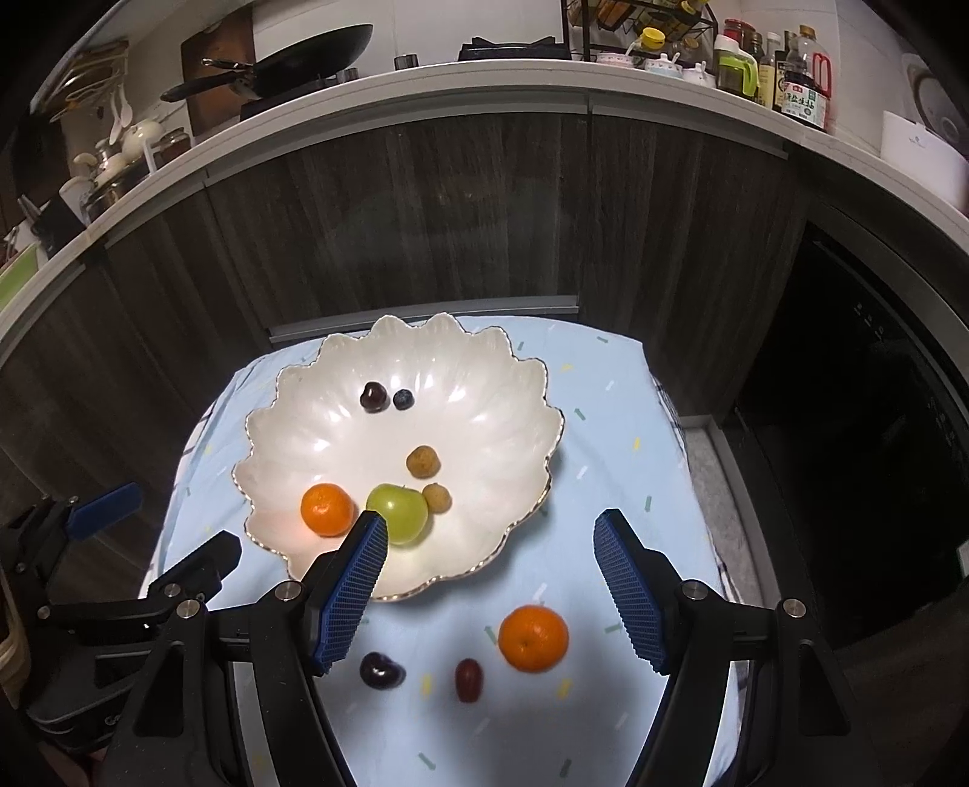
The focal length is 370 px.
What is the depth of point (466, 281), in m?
0.58
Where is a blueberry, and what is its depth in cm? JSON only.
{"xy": [401, 400], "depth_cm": 37.6}
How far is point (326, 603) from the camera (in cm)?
7.1
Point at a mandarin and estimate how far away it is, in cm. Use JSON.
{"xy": [533, 635], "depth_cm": 20.8}
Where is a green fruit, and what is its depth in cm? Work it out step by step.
Location: (401, 507)
Edges: (381, 484), (418, 535)
Apparent size = √((418 − 381)² + (535 − 484)²) = 63 px
True size ≈ 4.8 cm
Depth = focal length × true size ÷ apparent size = 370 × 4.8 ÷ 63 = 28.2 cm
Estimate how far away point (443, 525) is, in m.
0.30
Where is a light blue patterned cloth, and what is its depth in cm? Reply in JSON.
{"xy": [576, 722], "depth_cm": 18.9}
